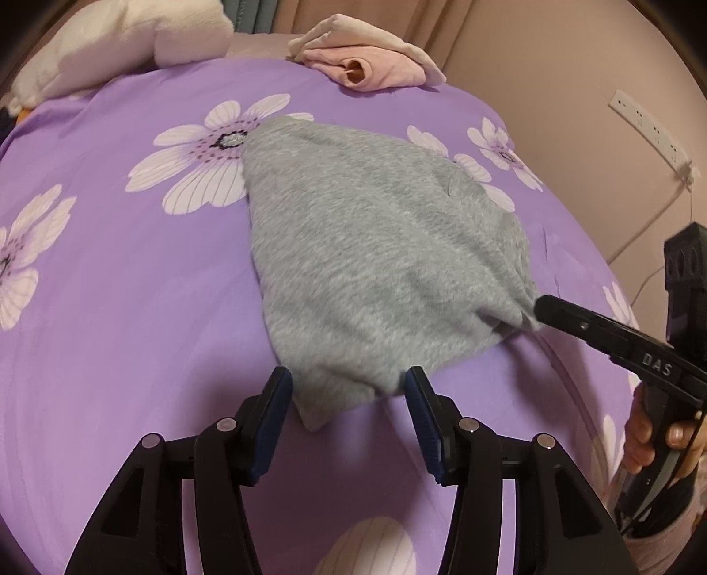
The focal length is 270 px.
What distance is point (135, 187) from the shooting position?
7.33 inches

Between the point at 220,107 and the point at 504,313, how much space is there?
0.434m

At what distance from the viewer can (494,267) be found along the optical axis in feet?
0.544

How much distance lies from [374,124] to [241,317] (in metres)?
0.357

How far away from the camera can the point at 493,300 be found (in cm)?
14.4

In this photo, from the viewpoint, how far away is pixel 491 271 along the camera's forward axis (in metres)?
0.165

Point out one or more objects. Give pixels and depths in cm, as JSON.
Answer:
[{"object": "grey garment", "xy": [376, 265], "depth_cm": 12.8}]

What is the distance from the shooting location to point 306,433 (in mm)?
128

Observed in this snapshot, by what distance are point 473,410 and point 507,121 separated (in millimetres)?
1261

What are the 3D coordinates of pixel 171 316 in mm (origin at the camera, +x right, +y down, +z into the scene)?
(-109, 7, 140)

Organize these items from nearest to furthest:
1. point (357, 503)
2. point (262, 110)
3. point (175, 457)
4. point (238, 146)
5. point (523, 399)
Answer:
point (175, 457)
point (357, 503)
point (523, 399)
point (238, 146)
point (262, 110)

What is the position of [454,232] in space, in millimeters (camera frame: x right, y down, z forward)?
(71, -50, 176)

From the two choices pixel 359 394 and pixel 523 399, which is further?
pixel 523 399

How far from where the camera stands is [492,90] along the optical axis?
33.57 inches

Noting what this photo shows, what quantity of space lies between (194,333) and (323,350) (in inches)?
3.09

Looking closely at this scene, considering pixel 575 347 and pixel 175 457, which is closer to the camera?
pixel 175 457

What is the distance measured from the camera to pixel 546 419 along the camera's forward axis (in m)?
0.167

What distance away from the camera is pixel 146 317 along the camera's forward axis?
0.134 m
